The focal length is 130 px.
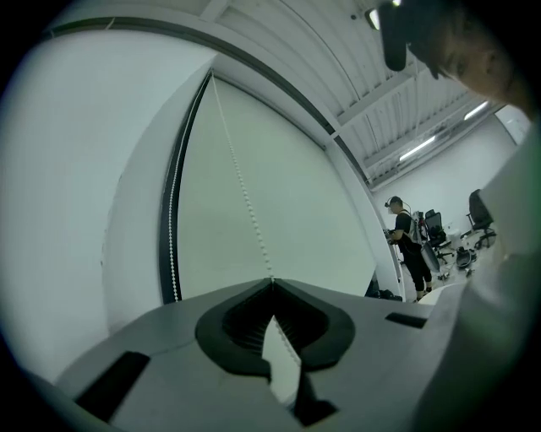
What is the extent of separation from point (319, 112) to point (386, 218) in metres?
3.032

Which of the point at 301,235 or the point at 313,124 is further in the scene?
the point at 313,124

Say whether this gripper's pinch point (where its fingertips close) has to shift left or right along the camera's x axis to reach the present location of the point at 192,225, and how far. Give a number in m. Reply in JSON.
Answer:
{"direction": "left", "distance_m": 0.149}

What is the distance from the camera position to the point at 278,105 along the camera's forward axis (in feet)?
2.695

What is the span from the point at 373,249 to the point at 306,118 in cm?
136.9

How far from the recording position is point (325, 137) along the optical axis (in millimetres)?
1228

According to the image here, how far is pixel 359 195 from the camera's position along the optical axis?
1.098 meters

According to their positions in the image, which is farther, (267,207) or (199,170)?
(267,207)

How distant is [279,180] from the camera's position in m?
0.447

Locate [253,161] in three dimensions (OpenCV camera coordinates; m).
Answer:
(-0.055, -0.179, 0.399)

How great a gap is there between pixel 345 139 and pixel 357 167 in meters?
0.934

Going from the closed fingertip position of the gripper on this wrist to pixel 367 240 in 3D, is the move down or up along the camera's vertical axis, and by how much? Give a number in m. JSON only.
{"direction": "down", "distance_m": 0.174}

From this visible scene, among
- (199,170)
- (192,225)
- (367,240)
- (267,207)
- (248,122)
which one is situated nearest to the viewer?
(192,225)

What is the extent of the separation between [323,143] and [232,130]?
1276 millimetres

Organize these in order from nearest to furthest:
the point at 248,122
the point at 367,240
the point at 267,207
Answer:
the point at 267,207 → the point at 248,122 → the point at 367,240

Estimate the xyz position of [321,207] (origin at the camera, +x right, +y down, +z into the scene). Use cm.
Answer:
(24.9, -4.1, 58.6)

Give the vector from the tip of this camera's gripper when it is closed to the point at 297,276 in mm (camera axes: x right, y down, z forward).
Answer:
(67, 110, 208)

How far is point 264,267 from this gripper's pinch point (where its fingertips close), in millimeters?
169

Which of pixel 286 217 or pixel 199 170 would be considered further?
pixel 286 217

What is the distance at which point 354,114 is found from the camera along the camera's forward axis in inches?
42.88

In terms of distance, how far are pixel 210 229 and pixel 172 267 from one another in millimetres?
94

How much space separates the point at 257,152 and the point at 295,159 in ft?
0.905

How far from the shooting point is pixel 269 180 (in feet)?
1.349

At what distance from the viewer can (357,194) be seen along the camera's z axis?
3.637 ft

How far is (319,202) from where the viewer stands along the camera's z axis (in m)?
0.587

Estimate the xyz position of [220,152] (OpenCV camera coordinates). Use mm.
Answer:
(-140, -180, 325)

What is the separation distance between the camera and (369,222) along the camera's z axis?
1.025 m
